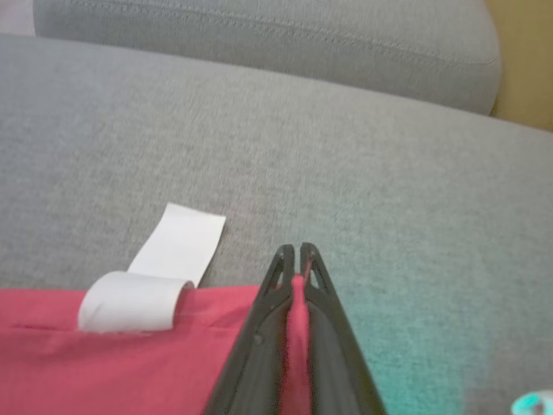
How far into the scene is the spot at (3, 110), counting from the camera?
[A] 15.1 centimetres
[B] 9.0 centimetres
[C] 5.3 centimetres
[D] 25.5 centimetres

A

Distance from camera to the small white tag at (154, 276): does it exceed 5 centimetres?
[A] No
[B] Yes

B

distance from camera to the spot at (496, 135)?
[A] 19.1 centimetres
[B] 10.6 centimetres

A

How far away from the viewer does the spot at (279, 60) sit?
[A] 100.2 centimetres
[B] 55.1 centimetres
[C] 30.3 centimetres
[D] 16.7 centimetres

C

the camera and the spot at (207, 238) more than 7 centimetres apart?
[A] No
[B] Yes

B

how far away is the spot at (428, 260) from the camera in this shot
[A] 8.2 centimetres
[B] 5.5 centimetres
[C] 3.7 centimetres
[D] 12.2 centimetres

D

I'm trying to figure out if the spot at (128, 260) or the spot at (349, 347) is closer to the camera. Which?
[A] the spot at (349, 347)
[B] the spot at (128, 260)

A

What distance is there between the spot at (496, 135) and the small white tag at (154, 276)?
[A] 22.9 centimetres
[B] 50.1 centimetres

A

